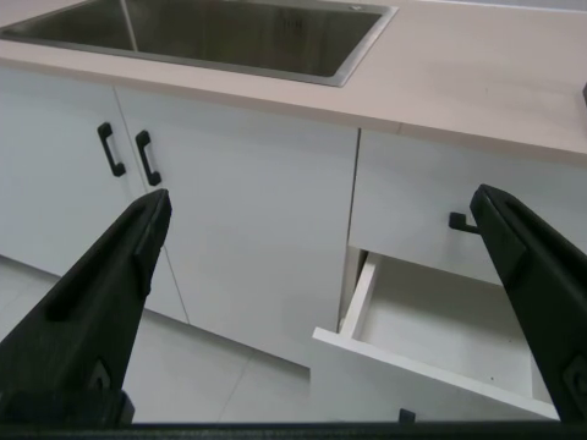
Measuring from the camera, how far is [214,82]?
1.746 feet

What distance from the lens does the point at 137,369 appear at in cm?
97.7

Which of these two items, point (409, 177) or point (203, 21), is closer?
point (409, 177)

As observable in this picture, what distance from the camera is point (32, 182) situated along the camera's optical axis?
2.712 ft

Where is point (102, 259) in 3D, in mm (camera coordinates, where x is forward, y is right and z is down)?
(95, -46, 10)

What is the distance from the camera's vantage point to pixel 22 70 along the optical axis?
61.2 cm

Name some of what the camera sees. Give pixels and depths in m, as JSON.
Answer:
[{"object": "drawer", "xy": [443, 336], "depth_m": 0.687}]

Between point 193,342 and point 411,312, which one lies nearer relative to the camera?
point 411,312

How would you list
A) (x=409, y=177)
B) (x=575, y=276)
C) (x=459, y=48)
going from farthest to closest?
(x=459, y=48) > (x=409, y=177) > (x=575, y=276)

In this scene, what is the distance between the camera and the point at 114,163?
0.67 meters

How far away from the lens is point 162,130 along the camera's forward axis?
0.60 metres

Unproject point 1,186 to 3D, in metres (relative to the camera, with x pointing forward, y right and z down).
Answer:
(0.877, -0.642, -0.074)

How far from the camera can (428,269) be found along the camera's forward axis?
788 millimetres

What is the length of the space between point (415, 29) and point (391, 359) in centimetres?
57.1

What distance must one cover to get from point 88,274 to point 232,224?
58.9 cm

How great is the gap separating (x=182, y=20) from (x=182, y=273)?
0.57m

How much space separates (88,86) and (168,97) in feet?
0.46

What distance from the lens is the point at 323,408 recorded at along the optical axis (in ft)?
1.97
